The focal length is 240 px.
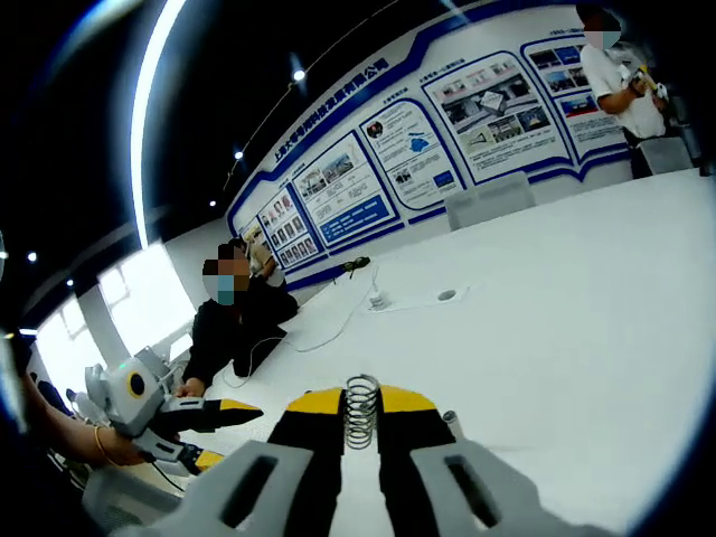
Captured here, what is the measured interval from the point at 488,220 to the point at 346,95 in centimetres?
209.8

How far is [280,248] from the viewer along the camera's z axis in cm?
370.5

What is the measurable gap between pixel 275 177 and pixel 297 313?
9.188 feet

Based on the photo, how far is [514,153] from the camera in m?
1.446

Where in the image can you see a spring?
(358, 417)

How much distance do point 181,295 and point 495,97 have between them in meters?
5.406

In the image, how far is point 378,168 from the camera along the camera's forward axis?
2196mm

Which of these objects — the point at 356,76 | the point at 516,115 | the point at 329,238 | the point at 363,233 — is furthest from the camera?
the point at 329,238

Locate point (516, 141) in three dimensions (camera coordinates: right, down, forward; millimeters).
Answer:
(1258, -1106, 1379)

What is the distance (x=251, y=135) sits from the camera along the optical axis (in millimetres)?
2624

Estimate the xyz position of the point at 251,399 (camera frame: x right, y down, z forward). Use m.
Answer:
(-0.241, 0.268, 0.421)

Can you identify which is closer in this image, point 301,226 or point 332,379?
point 332,379

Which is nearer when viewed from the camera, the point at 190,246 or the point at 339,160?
the point at 339,160

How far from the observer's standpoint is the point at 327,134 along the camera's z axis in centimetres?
229.0

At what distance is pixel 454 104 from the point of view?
1.491m

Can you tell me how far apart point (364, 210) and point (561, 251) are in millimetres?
2308

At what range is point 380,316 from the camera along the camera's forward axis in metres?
0.546

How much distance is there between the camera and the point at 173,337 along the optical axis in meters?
3.256
